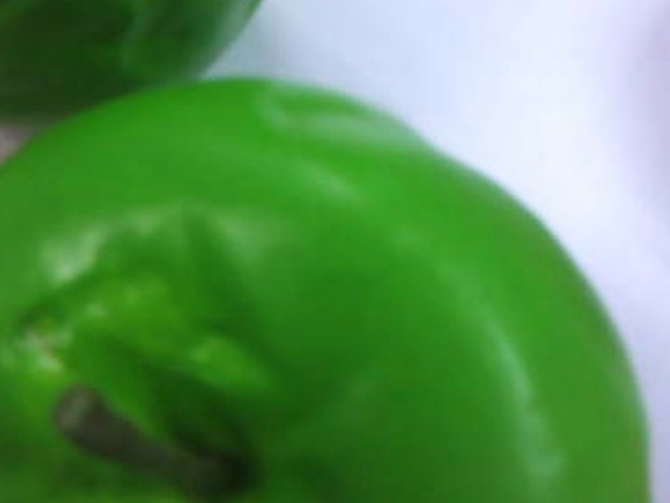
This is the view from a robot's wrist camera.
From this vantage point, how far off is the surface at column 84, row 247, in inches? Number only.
3.1
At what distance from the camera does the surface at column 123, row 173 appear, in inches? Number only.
3.3
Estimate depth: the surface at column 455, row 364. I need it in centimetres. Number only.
7.5
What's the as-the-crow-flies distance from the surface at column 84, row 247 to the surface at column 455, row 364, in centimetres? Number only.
3.6
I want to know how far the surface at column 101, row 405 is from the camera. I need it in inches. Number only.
3.0
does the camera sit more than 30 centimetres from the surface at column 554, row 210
no
